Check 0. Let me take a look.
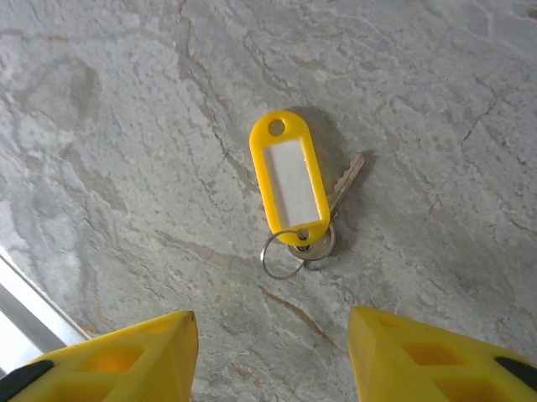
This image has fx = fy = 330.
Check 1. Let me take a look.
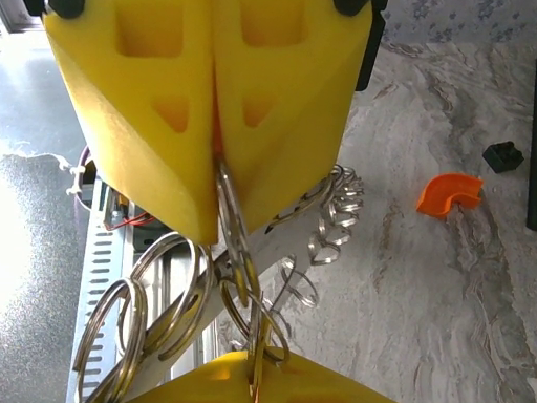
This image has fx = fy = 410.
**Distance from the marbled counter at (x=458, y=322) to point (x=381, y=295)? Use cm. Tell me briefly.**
7.8 cm

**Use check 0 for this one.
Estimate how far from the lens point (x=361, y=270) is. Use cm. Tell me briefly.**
11.5 cm.

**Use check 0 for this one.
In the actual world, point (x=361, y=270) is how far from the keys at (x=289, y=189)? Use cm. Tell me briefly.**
Roughly 3.8 cm in a straight line.

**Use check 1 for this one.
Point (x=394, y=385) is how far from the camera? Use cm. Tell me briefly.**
Looks like 36.6 cm.

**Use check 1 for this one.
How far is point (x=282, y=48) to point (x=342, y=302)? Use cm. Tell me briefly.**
Somewhere around 37.4 cm.

